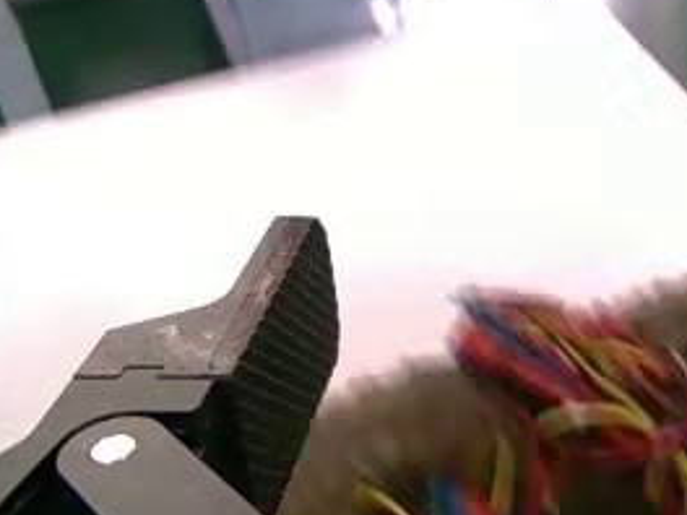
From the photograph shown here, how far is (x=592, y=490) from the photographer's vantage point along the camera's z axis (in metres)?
0.40

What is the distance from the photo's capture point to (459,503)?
0.37 m

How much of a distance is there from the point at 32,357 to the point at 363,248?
0.23m

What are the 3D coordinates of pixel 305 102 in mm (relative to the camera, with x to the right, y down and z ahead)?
(-29, -135, 1024)

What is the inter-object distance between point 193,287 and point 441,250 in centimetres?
17.8

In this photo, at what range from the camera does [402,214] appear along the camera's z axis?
88.5cm

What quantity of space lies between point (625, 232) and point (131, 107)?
472mm

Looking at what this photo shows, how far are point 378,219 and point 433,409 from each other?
504 mm

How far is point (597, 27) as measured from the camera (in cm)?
103.2

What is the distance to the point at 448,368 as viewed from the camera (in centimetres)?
38.8

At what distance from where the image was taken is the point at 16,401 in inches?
32.25

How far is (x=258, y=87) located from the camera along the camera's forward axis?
3.464 ft

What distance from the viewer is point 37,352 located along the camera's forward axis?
85.5cm

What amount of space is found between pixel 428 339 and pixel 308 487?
398mm

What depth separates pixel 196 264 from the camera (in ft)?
2.92

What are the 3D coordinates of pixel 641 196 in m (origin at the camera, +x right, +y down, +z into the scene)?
(0.226, -0.046, 0.846)

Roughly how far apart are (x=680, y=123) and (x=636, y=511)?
21.97 inches

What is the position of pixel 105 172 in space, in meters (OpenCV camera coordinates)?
(-0.187, -0.071, 1.001)
